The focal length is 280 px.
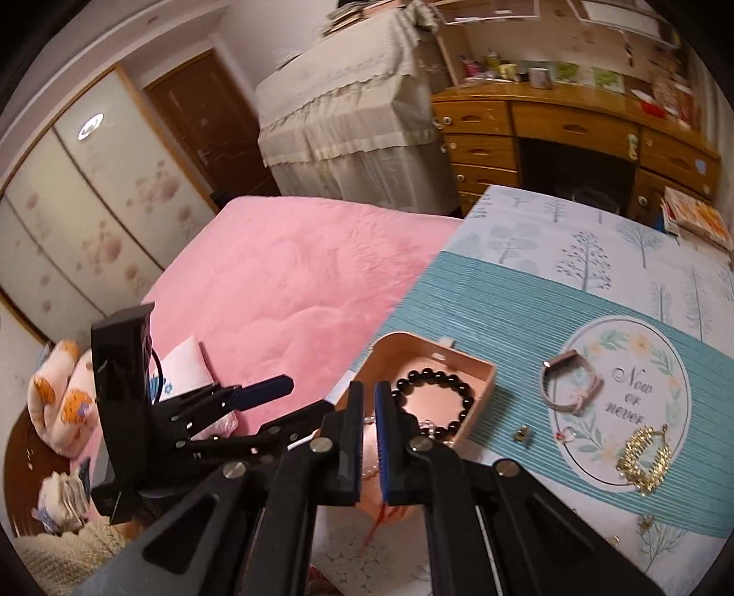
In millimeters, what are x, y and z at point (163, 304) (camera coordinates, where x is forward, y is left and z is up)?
(1160, 1052, 61)

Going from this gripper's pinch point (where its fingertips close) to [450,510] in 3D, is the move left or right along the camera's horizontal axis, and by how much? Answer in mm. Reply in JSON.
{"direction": "right", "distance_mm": 17}

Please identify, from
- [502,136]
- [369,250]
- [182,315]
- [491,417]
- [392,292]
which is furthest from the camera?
[182,315]

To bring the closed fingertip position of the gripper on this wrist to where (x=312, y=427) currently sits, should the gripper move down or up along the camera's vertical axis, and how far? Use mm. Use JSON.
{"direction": "down", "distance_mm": 37}

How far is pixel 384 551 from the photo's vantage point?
208 mm

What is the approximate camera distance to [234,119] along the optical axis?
7.429 ft

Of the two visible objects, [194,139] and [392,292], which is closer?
[392,292]

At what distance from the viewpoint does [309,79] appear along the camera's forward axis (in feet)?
3.94

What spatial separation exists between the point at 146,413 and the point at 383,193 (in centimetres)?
156.7

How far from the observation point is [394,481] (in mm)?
65

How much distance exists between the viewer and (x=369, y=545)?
217 mm

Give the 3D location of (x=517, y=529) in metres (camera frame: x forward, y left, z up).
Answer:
(0.041, -0.032, -0.046)

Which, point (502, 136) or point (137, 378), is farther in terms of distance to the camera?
point (502, 136)

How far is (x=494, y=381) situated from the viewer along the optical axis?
25.1cm

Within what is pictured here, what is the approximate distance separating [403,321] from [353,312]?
0.784ft

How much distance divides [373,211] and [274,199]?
686 millimetres

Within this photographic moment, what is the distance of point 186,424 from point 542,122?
1180 mm

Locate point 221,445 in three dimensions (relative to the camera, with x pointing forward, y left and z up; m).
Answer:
(0.133, 0.084, -0.075)

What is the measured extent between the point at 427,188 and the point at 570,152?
710mm

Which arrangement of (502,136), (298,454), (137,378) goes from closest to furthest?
(298,454) < (137,378) < (502,136)

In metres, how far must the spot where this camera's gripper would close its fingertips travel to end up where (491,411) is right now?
0.19

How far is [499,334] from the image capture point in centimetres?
30.6

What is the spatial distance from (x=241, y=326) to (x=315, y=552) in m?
0.64

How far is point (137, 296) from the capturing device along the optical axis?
1.90 m

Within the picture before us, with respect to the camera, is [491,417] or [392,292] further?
[392,292]

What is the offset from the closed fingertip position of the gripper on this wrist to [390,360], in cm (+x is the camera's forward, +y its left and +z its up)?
(19.7, -2.5, -1.6)

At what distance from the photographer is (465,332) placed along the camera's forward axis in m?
0.33
